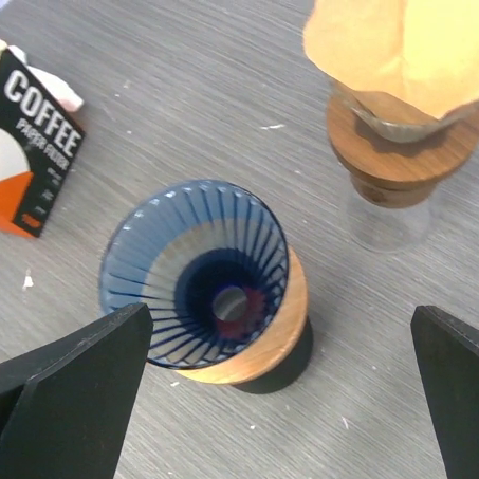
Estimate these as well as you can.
Is the brown paper coffee filter seen at column 431, row 52 on the left or right of the gripper as seen in the photo?
Options: left | right
right

Project the fingertip-to-brown paper coffee filter seen at column 431, row 52 vector onto the approach axis: how long is it?
Options: 76mm | 156mm | 53mm | 109mm
156mm

